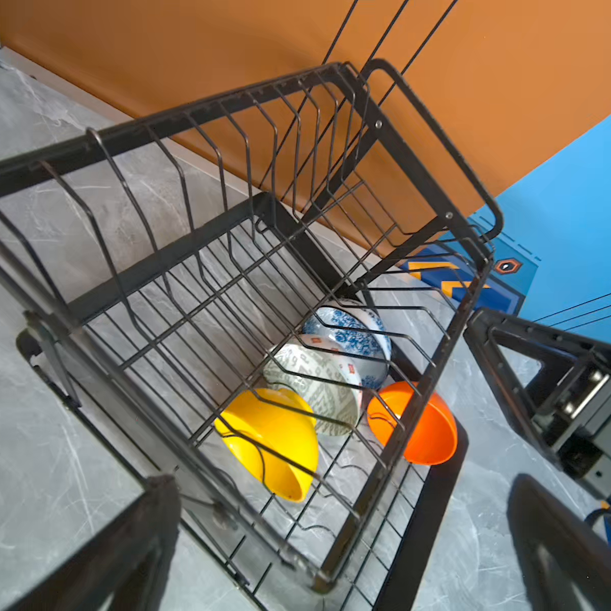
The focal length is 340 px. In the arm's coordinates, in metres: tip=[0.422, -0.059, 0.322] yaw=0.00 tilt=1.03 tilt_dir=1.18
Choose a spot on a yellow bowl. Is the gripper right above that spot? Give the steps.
Yellow bowl: at (282, 429)
Spot straight below the gripper: (170, 483)
Error right in the image ≈ 0.067 m
Error up in the image ≈ 0.039 m
Image right, in the arm's axes = (cos(yaw), sin(yaw)) = (cos(0.00), sin(0.00)) = (1.000, 0.000)
Image up, in the arm's axes = (-sin(yaw), cos(yaw)) = (0.000, 1.000)
Move = error right * image right + error up * image up = 0.067 * (1.000, 0.000) + 0.039 * (0.000, 1.000) = (0.067, 0.039) m
Target = tip + move = (0.422, -0.059) + (0.067, 0.039) = (0.489, -0.020) m
Length of the move = sqrt(0.067^2 + 0.039^2) = 0.078 m
Lined up (within 0.02 m)? 0.078 >= 0.02, so no
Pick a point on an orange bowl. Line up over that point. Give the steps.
Orange bowl: at (432, 446)
Spot straight below the gripper: (170, 483)
Error right in the image ≈ 0.286 m
Error up in the image ≈ 0.034 m
Image right, in the arm's axes = (cos(yaw), sin(yaw)) = (cos(0.00), sin(0.00)) = (1.000, 0.000)
Image up, in the arm's axes = (-sin(yaw), cos(yaw)) = (0.000, 1.000)
Move = error right * image right + error up * image up = 0.286 * (1.000, 0.000) + 0.034 * (0.000, 1.000) = (0.286, 0.034) m
Target = tip + move = (0.422, -0.059) + (0.286, 0.034) = (0.708, -0.025) m
Length of the move = sqrt(0.286^2 + 0.034^2) = 0.288 m
Lined up before moving (within 0.02 m)? 0.288 >= 0.02, so no
